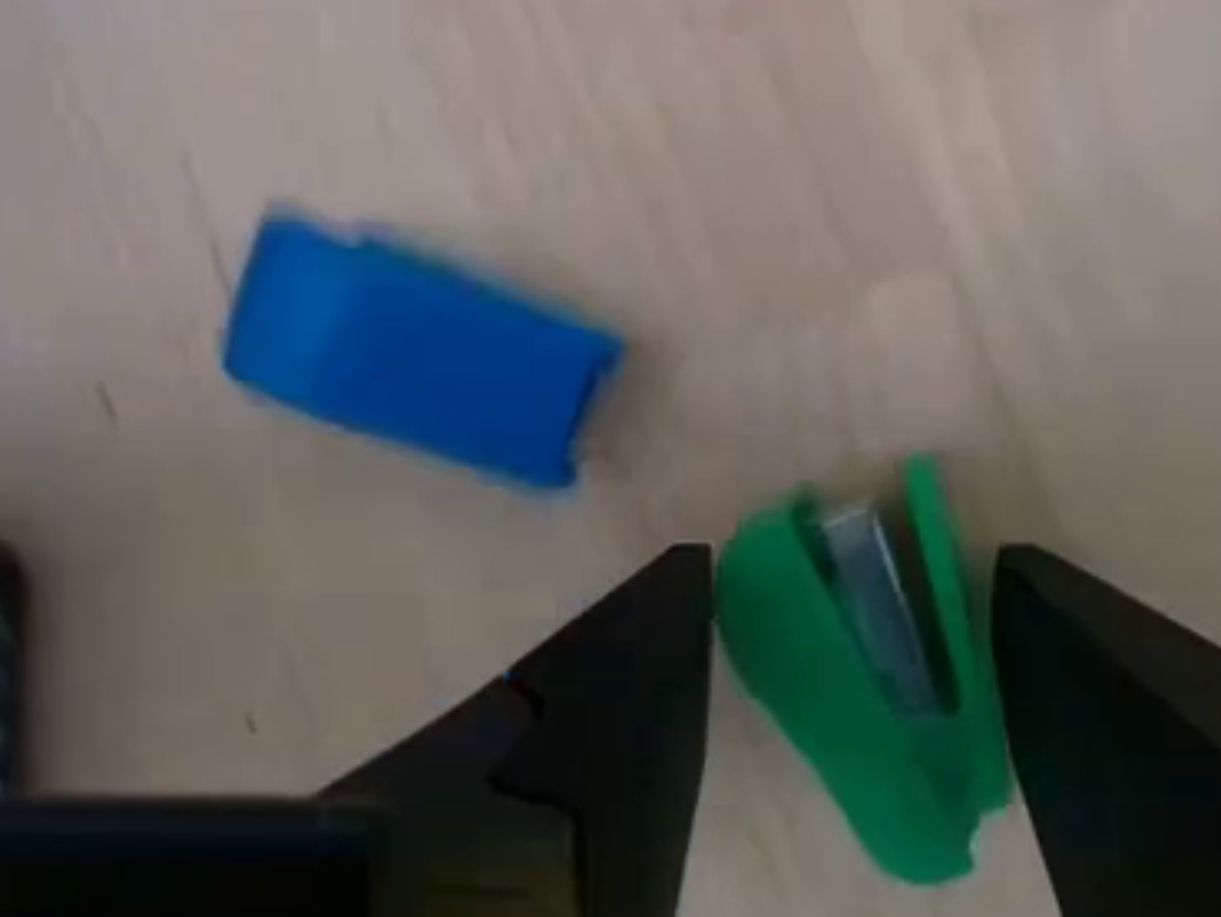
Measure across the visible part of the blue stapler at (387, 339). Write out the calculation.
Actual size ≈ 3.9 cm
Edges: (239, 287), (588, 411)
Size in pixels = √((588 - 239)² + (411 - 287)²) = 370 px
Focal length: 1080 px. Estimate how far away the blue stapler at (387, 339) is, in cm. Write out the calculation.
Distance from the camera = focal length × actual size / size in pixels = 1080 × 3.9 / 370 = 11.4 cm
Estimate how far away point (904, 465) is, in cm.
11.4
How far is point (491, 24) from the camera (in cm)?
12.5
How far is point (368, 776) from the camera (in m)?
0.062
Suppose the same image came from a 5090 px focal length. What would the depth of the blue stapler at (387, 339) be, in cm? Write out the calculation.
Distance from the camera = focal length × actual size / size in pixels = 5090 × 3.9 / 370 = 53.7 cm
